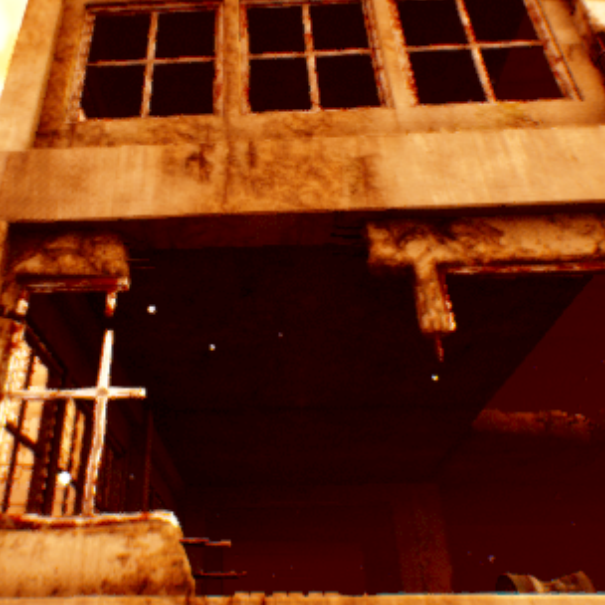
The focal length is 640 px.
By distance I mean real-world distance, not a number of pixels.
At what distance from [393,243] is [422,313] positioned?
537mm

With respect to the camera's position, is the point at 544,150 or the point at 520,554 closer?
the point at 544,150

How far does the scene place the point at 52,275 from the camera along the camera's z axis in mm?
4327

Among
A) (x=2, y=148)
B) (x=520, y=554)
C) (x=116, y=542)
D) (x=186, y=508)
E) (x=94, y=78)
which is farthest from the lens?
(x=520, y=554)

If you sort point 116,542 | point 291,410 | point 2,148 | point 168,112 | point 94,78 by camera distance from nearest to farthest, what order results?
1. point 116,542
2. point 2,148
3. point 94,78
4. point 168,112
5. point 291,410

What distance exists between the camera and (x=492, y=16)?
23.0ft

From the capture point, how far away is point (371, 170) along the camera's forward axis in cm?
465

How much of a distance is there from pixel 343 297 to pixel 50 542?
3.50 m

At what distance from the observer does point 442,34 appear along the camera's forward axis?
23.5 feet

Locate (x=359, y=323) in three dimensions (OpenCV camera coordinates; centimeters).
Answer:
(55, 18, 682)

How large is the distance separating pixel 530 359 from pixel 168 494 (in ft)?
30.6

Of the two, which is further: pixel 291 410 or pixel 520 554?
pixel 520 554

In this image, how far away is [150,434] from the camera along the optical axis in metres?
8.89

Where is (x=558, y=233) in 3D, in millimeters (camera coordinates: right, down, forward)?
(1741, -507, 4619)

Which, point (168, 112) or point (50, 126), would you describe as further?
point (168, 112)

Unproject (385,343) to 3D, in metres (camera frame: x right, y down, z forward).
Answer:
(0.87, 0.40, 7.32)

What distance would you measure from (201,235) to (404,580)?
10.2 metres

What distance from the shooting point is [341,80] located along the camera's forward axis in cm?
766

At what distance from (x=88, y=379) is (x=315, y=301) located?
8.04ft

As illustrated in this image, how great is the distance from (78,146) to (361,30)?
149 inches

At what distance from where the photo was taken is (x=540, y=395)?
18.8m

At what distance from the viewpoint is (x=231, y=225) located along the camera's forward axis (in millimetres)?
4557

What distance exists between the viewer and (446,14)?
22.7ft
